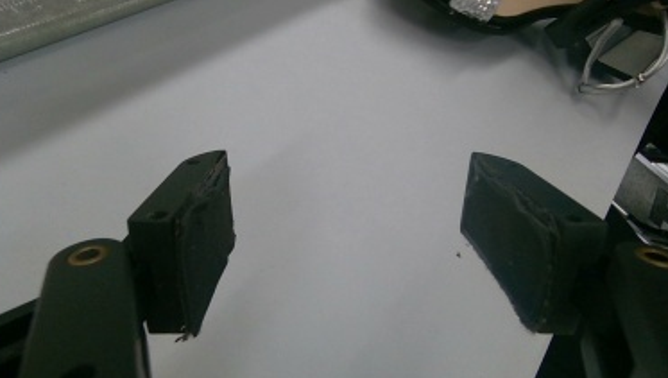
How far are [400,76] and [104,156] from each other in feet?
0.589

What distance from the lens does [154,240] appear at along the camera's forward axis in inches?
2.85

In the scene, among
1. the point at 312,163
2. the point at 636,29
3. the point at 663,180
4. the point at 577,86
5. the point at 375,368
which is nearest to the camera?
the point at 375,368

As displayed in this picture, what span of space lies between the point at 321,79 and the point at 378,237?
0.331ft

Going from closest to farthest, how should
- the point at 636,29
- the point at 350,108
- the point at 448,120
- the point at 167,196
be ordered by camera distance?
1. the point at 167,196
2. the point at 350,108
3. the point at 448,120
4. the point at 636,29

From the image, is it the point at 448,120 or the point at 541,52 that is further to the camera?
the point at 541,52

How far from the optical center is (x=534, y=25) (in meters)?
0.345

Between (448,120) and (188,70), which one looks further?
(448,120)

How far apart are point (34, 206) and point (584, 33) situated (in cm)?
35.1

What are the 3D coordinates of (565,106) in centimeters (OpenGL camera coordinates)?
(17.9, 6.4, -30.3)

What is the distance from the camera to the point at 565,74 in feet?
1.065

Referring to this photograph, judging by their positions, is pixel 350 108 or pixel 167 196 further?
pixel 350 108

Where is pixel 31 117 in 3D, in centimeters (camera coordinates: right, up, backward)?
(-13.3, 3.1, -16.5)

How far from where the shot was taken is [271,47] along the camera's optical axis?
0.230 metres

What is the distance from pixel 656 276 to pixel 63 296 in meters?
0.096

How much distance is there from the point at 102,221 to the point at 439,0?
242 millimetres

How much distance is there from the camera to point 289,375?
0.510 ft

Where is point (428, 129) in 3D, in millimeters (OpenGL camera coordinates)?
(59, 37, -243)

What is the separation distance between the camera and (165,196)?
3.16 inches

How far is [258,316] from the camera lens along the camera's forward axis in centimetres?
16.1

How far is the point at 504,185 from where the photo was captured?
0.089 meters

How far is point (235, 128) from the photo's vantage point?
7.77 inches

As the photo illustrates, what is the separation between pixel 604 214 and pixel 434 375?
0.578 feet
